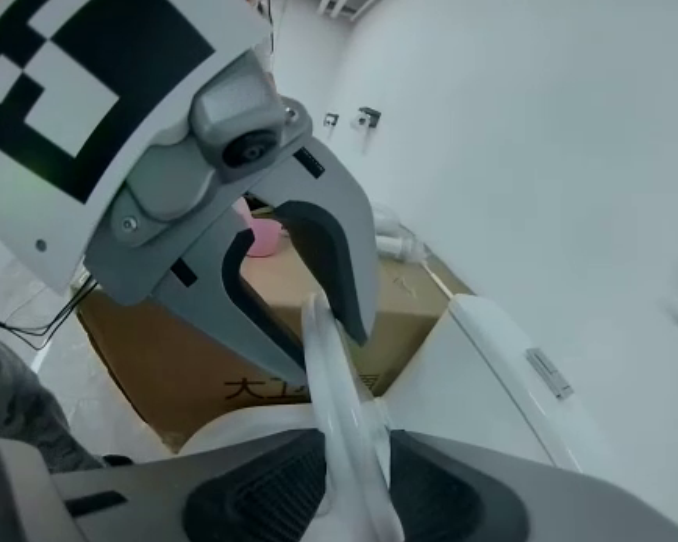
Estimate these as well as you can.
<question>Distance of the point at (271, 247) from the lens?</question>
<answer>Close to 46.5 cm.</answer>
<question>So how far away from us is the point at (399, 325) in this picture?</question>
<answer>That's 43.1 cm.</answer>
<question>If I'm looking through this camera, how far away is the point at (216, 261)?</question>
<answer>About 9.0 cm from the camera.</answer>
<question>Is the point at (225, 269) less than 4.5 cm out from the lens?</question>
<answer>No</answer>
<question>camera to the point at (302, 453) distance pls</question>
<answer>Maybe 7.1 cm.</answer>
